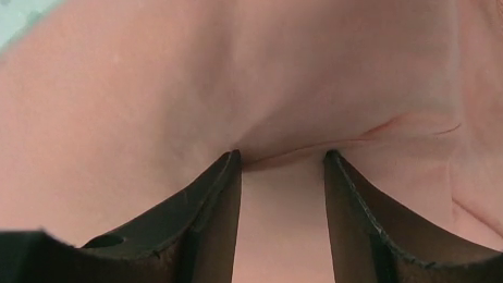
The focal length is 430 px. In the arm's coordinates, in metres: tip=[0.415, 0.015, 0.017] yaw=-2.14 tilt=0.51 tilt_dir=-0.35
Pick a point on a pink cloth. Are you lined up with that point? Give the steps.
Pink cloth: at (389, 3)
Spot straight below the gripper: (282, 157)
Error right in the picture ≈ 0.033 m
Error up in the picture ≈ 0.054 m
Picture right, in the arm's axes = (cos(yaw), sin(yaw)) = (cos(-2.14), sin(-2.14)) = (-0.539, -0.842)
Picture up, in the arm's axes = (-sin(yaw), cos(yaw)) = (0.842, -0.539)
Move = error right * picture right + error up * picture up = 0.033 * (-0.539, -0.842) + 0.054 * (0.842, -0.539) = (0.028, -0.057) m
Target = tip + move = (0.415, 0.015) + (0.028, -0.057) = (0.443, -0.042) m
Length of the move = sqrt(0.028^2 + (-0.057)^2) = 0.064 m
Lined up (within 0.02 m)? 0.064 >= 0.02, so no
